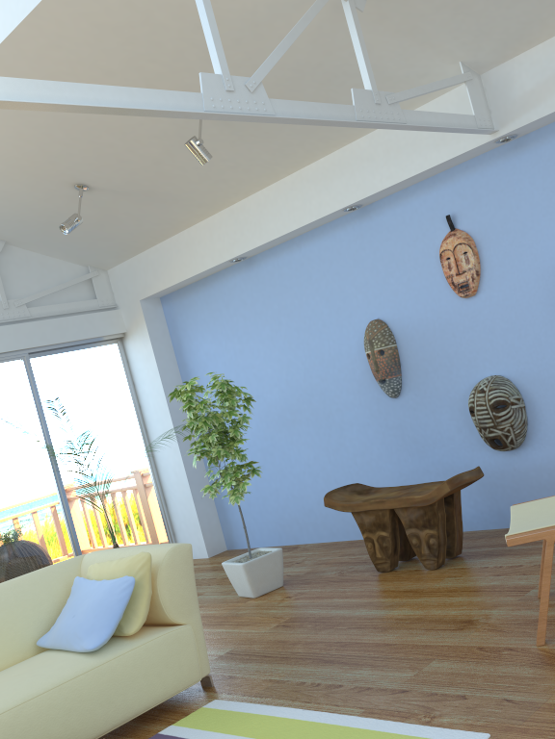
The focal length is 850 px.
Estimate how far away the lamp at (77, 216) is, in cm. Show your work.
Opposite edges: (85, 184), (66, 235)
Actual span ≈ 36.8 cm
Span in the image = √((85 − 66)² + (235 − 184)²) = 54 px
Distance = focal length × actual span / span in the image = 850 × 36.8 / 54 = 579.3 cm
